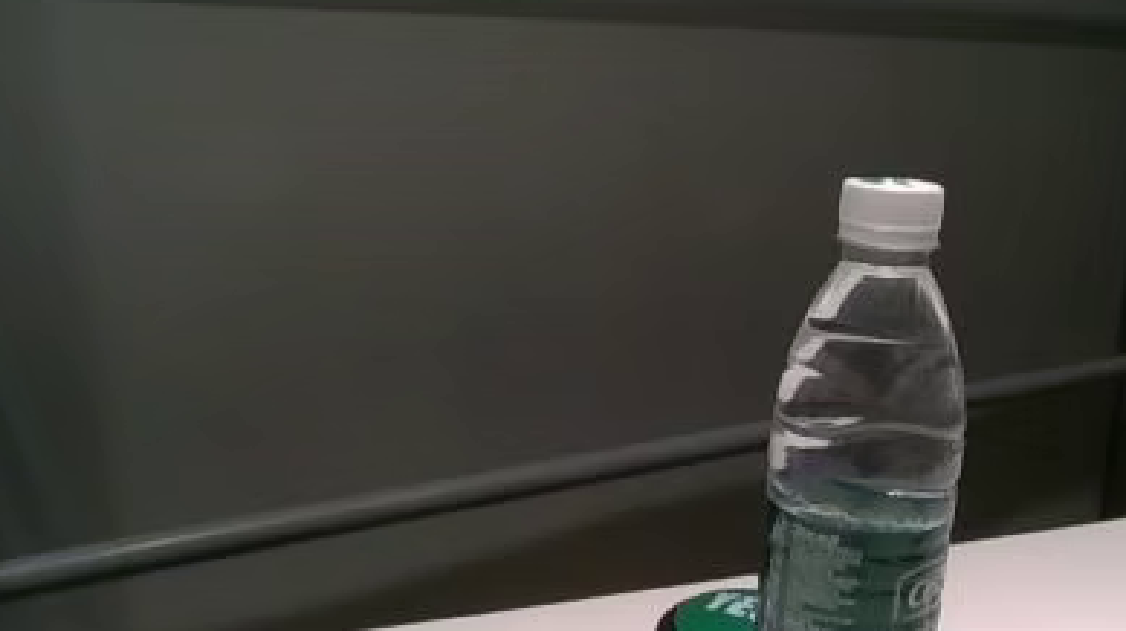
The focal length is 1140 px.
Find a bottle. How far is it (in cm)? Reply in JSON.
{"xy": [861, 516], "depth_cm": 35.7}
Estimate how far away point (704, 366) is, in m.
1.10
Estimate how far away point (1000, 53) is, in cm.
119.3
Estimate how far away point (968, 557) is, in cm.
63.6
